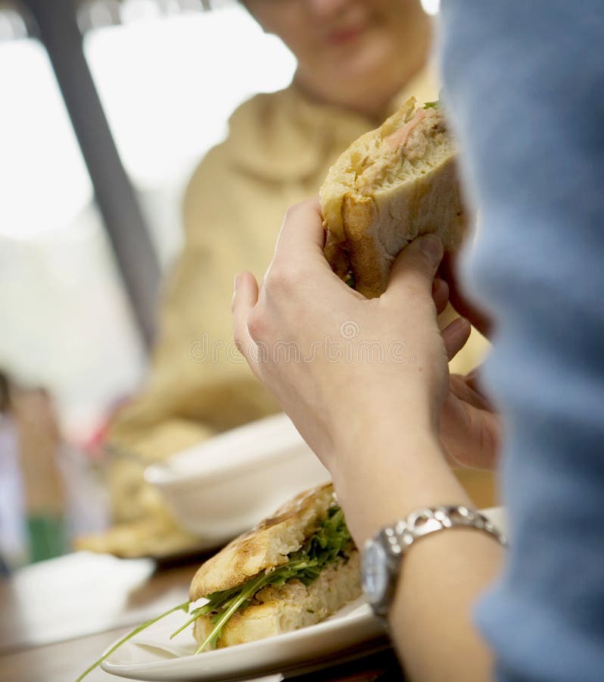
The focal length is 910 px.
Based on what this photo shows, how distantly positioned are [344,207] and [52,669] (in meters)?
0.54

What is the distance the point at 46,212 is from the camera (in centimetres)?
392

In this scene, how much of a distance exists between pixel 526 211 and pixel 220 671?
15.7 inches

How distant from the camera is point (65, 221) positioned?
3.88m

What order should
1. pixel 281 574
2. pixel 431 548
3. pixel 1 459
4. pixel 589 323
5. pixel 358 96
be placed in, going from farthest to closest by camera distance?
pixel 1 459, pixel 358 96, pixel 281 574, pixel 431 548, pixel 589 323

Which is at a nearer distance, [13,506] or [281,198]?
[281,198]

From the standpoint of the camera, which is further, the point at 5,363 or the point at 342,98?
the point at 5,363

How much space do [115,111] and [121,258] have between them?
606 mm

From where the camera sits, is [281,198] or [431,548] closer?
[431,548]

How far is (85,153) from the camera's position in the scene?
374 cm

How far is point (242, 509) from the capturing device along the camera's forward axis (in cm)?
115

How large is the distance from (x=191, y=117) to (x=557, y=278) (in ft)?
12.0

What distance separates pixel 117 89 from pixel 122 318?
0.97 m

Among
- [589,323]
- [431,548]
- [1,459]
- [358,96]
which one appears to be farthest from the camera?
[1,459]

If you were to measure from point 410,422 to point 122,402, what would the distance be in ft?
12.1

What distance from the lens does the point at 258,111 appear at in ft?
7.85

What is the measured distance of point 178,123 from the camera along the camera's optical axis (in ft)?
12.5

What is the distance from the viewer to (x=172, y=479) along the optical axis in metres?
1.14

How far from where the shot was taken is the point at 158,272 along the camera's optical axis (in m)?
3.89

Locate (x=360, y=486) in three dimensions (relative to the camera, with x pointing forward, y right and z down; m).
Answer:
(0.46, 0.03, 0.07)

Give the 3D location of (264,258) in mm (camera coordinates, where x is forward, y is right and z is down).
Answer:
(2350, -97, -215)

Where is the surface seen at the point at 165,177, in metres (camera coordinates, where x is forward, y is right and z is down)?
(3.85, -0.58, -0.69)

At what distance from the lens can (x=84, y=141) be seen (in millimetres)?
3721
